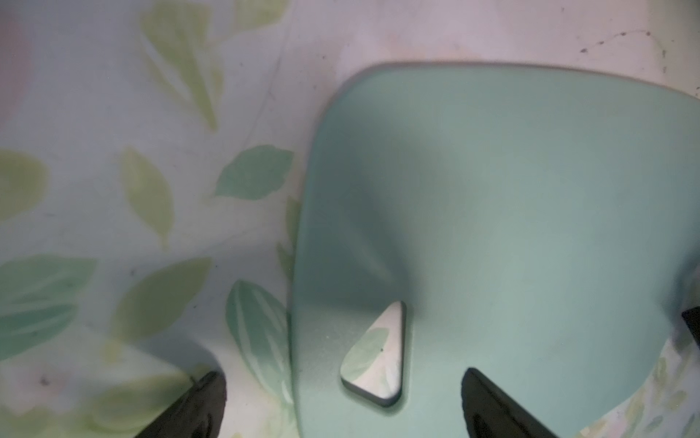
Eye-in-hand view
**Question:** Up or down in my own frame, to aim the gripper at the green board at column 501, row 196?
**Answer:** up

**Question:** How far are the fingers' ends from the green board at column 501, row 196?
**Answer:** 3.9 inches

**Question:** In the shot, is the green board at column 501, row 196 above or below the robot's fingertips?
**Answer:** above

